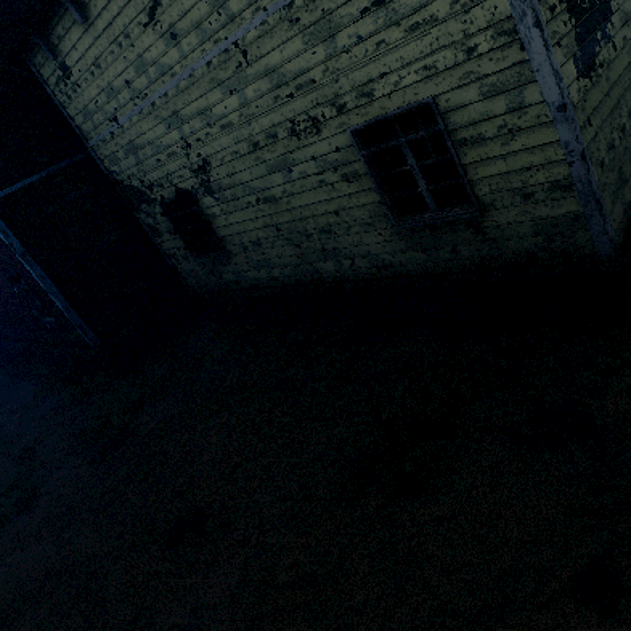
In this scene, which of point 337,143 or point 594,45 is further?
point 337,143

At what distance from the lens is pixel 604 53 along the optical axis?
5244 millimetres

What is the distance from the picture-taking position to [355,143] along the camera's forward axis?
21.3 feet

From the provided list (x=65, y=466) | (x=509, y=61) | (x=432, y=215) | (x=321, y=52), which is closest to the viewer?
(x=509, y=61)

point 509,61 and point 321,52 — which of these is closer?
point 509,61

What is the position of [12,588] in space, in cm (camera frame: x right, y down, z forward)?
(-421, 377, 840)

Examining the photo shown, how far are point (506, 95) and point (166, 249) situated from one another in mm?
9337

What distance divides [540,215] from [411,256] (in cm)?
213

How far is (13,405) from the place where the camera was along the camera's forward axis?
16.7 metres

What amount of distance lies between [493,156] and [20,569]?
900 cm

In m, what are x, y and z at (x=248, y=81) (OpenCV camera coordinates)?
(-0.92, -3.35, 7.06)

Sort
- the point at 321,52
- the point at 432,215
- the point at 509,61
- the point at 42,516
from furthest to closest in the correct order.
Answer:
the point at 42,516 → the point at 432,215 → the point at 321,52 → the point at 509,61

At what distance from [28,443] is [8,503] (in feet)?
8.83

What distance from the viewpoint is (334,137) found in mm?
6709

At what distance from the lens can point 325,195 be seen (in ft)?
24.9

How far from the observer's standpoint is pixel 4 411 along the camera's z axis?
16.6 metres

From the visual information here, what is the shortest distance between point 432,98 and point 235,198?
15.4 feet

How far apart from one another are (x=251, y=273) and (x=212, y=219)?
132 centimetres

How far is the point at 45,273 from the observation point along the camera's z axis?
12.5m

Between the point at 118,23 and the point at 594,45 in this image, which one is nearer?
the point at 594,45

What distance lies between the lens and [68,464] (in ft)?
36.2

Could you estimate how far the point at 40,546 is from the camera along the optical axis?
8.97 metres

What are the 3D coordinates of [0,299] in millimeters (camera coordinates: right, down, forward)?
(-9495, -688, 17088)
